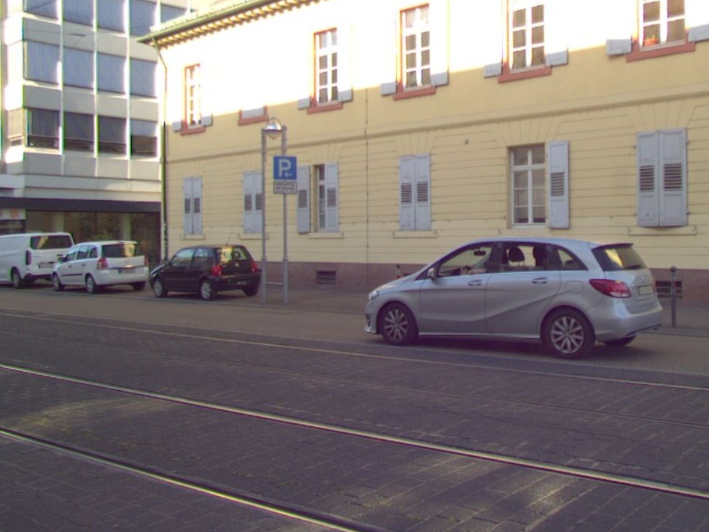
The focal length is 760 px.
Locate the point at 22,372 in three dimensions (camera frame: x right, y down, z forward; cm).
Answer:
(-380, 118, 928)

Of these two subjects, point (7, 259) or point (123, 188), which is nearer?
point (7, 259)

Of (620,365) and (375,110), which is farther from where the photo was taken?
(375,110)

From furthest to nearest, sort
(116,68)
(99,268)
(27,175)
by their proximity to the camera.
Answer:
(116,68), (27,175), (99,268)

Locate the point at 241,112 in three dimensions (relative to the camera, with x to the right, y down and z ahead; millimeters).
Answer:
(-3752, -5064, 26036)

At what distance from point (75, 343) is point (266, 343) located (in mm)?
2944

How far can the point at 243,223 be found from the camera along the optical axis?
26.2 metres

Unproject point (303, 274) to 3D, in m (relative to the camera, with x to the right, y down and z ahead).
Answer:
(-1.56, 0.25, 24.09)

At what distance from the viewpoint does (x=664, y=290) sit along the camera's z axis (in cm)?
864

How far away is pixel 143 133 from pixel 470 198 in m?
27.8

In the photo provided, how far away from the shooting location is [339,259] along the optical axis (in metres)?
22.9

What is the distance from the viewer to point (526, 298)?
31.7 ft

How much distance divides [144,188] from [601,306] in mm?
36910

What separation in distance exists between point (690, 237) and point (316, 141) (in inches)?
466

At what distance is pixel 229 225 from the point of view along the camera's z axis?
26.7m

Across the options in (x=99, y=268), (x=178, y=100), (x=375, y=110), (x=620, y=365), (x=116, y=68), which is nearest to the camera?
(x=620, y=365)

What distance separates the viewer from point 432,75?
24.3 meters

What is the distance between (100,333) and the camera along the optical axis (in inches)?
508

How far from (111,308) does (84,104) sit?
23721mm

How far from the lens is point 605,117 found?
661 inches

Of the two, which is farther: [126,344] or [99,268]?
[99,268]

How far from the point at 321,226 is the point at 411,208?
12.9 ft

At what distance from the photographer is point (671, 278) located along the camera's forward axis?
8721 mm
